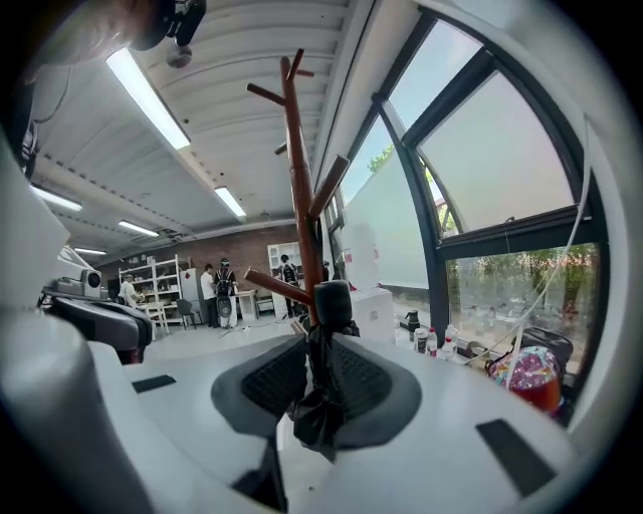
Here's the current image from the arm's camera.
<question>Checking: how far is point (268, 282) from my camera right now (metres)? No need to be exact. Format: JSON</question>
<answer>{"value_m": 0.2}</answer>
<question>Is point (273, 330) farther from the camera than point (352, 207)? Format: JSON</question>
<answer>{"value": true}</answer>
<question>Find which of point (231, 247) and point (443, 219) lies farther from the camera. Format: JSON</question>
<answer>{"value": "point (231, 247)"}</answer>
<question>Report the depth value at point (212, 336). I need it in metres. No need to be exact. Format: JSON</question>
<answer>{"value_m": 2.3}</answer>
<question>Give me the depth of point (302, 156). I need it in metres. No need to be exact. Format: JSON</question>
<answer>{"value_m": 0.2}</answer>
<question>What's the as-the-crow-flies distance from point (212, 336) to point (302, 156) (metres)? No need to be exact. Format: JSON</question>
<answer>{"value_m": 3.4}</answer>
